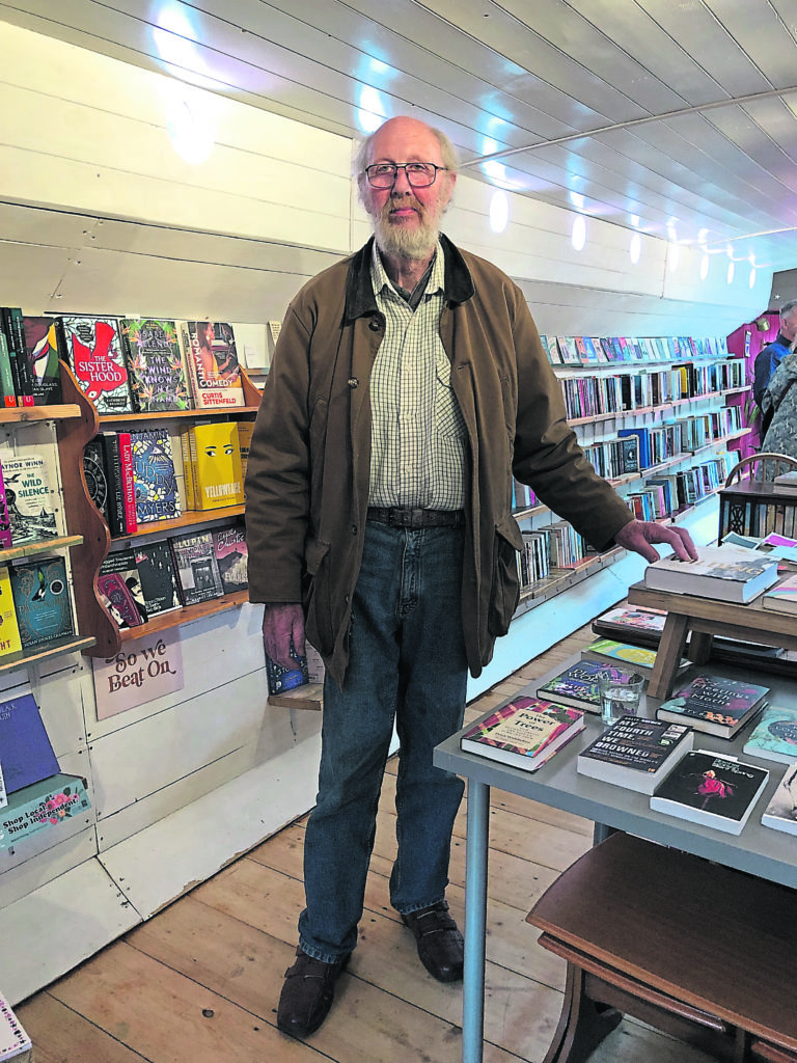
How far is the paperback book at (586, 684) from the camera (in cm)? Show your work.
Opposite edges: (536, 696), (635, 675)
Physical size ≈ 19.9 cm
Size in pixels = √((635 − 536)² + (696 − 675)²) = 101 px
Focal length ≈ 820 px
Distance = focal length × physical size / size in pixels = 820 × 19.9 / 101 = 161.6 cm
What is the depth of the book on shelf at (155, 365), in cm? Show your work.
Opposite edges: (149, 318), (163, 411)
Physical size ≈ 26.8 cm
Size in pixels = √((163 − 149)² + (411 − 318)²) = 94 px
Distance = focal length × physical size / size in pixels = 820 × 26.8 / 94 = 233.8 cm
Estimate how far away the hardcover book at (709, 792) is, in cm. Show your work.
Opposite edges: (666, 777), (756, 805)
Physical size ≈ 13.7 cm
Size in pixels = √((756 − 666)² + (805 − 777)²) = 94 px
Distance = focal length × physical size / size in pixels = 820 × 13.7 / 94 = 119.5 cm
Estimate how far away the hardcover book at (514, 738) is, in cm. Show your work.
Opposite edges: (460, 748), (583, 714)
Physical size ≈ 21.7 cm
Size in pixels = √((583 − 460)² + (748 − 714)²) = 128 px
Distance = focal length × physical size / size in pixels = 820 × 21.7 / 128 = 139.0 cm
